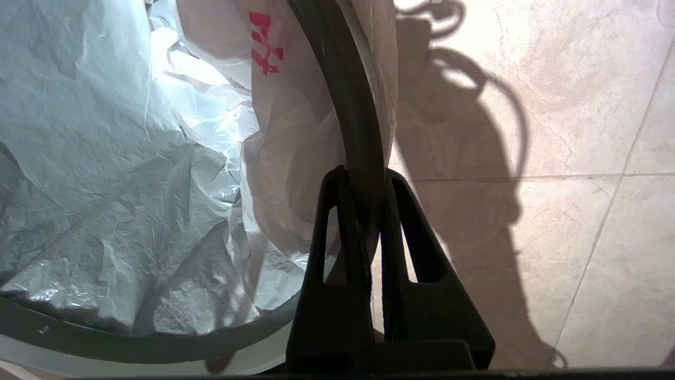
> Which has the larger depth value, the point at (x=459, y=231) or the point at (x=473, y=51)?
The point at (x=459, y=231).
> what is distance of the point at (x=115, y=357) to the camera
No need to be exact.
Approx. 18 cm.
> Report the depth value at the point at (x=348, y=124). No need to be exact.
Approx. 10 cm.
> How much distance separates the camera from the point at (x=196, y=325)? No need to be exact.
Approx. 19 cm.
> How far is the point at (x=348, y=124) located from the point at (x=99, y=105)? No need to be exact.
Approx. 17 cm.
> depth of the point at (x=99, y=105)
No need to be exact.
Approx. 20 cm.
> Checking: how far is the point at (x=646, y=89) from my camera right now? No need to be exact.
Approx. 34 cm.
